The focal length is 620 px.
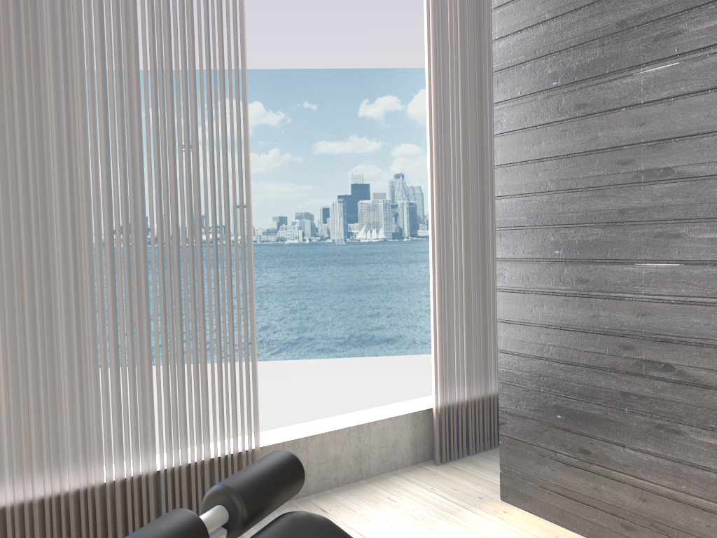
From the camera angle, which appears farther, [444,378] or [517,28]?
[444,378]

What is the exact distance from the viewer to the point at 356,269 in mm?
31828

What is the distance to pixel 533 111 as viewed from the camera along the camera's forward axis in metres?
2.37

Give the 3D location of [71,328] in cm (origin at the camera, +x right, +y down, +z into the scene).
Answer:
(-98, 20, 212)

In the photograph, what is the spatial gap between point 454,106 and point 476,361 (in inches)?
50.1

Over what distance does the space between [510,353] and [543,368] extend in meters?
0.17

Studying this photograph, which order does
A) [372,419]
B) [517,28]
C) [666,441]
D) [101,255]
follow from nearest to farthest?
[666,441] < [101,255] < [517,28] < [372,419]

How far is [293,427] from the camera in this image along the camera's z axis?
9.27 feet

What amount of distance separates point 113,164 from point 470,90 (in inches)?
69.7

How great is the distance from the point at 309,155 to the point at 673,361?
3024 cm

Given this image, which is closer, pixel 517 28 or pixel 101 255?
pixel 101 255

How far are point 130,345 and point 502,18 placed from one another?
189 cm

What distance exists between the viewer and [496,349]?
10.7 ft

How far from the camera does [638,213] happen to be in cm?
203

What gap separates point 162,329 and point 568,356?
4.88 feet

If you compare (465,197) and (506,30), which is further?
(465,197)

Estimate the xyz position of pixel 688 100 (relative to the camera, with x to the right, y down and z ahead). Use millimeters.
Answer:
(999, -510, 1880)

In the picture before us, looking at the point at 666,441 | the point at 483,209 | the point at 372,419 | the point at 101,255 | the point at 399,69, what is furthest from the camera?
the point at 399,69

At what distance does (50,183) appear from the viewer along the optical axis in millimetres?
2047

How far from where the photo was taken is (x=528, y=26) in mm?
2367

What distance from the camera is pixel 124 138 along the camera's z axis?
2191 mm

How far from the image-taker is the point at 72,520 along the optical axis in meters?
2.09

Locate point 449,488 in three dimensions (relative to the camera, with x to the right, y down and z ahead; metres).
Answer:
(0.40, 0.97, 2.74)
